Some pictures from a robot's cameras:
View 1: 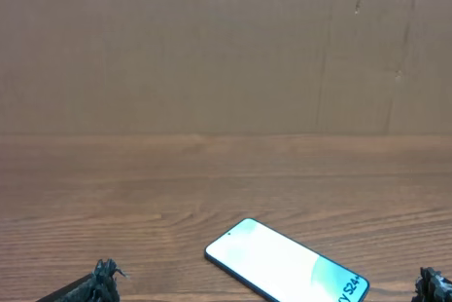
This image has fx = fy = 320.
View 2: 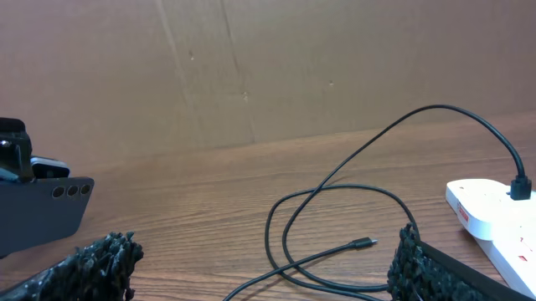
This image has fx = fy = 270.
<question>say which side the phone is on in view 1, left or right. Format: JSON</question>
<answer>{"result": "right"}</answer>
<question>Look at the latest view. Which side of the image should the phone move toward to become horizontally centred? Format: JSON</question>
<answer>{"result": "right"}</answer>
